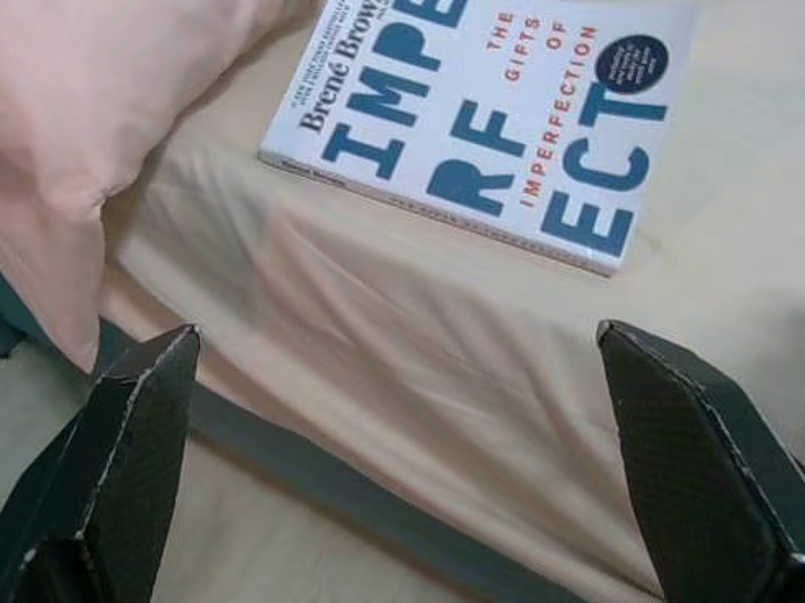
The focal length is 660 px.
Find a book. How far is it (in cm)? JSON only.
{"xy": [484, 97], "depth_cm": 35.6}
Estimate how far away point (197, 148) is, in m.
0.37
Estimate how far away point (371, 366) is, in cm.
36.3
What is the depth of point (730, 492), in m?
0.07
